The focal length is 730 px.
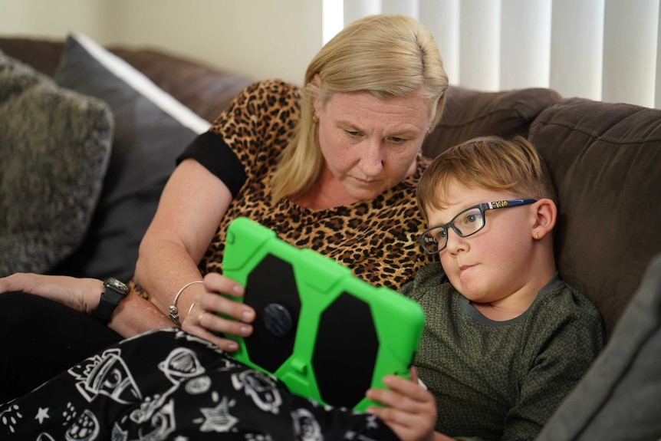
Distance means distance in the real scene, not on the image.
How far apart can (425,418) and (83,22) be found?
9.92 feet

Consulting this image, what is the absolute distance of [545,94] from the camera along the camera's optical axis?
1604 mm

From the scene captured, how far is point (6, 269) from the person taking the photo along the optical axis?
6.71 feet

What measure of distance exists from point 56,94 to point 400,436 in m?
1.71

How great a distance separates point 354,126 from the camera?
1.43 meters

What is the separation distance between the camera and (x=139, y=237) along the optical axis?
207 centimetres

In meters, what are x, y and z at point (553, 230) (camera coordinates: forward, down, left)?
(1.34, 0.02, -0.41)

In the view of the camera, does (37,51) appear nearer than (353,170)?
No

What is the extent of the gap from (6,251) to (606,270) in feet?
5.33

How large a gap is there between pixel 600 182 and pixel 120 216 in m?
1.35

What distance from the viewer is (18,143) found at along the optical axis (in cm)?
221

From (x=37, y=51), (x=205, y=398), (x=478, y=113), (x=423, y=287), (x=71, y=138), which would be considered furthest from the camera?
(x=37, y=51)

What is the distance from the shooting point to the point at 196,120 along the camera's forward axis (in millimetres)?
2195

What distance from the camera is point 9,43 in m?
2.84

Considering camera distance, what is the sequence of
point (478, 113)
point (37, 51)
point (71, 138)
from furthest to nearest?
point (37, 51) → point (71, 138) → point (478, 113)

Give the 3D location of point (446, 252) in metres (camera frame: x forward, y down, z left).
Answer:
(1.29, 0.06, -0.21)

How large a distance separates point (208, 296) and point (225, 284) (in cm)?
5

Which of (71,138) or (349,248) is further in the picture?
(71,138)

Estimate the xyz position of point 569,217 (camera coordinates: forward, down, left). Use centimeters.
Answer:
(131, -1, -43)

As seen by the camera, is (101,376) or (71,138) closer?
(101,376)

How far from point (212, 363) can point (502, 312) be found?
1.75 feet

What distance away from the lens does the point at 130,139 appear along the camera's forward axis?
2168 mm

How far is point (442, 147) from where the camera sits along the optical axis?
1.73 meters
